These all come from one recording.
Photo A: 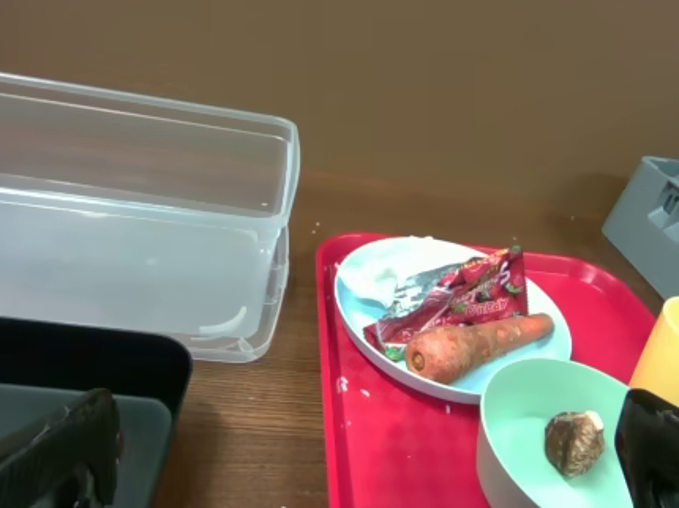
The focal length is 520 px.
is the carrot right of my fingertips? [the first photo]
Yes.
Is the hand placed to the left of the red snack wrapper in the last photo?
Yes.
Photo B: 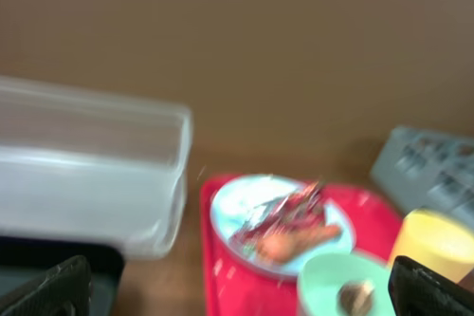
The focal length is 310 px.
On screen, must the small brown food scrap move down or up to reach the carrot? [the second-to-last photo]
up
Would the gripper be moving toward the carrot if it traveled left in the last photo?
No.
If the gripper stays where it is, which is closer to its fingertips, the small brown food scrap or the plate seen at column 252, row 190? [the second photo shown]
small brown food scrap
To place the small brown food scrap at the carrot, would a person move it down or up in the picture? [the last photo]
up
